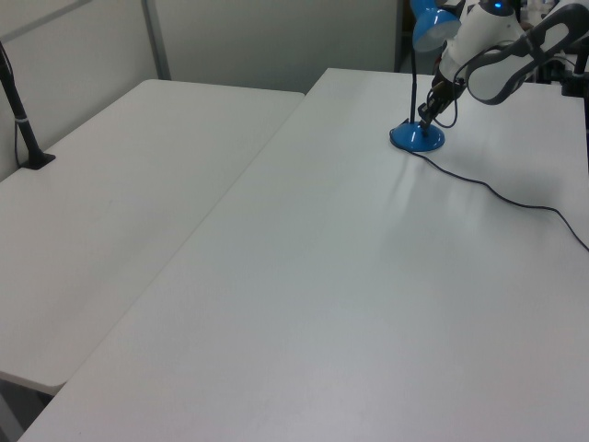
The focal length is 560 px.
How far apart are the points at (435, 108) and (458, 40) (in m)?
0.188
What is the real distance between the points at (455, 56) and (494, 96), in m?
0.158
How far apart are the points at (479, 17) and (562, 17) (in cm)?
19.1
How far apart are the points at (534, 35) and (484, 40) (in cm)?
14.7
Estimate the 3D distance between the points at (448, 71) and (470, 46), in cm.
8.1
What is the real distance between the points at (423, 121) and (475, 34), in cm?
28.6
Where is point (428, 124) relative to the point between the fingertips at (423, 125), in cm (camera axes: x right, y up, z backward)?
0.8, 0.0, 1.6
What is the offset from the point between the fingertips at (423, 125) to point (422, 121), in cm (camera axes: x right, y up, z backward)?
-0.8, 0.7, 2.6
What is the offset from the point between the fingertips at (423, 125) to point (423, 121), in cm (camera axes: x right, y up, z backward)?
-0.6, 0.7, 2.8
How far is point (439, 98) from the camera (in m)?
1.298
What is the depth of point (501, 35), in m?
1.125
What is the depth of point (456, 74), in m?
1.216
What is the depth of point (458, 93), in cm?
127.1
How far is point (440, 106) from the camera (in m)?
1.319
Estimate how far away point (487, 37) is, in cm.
112.9
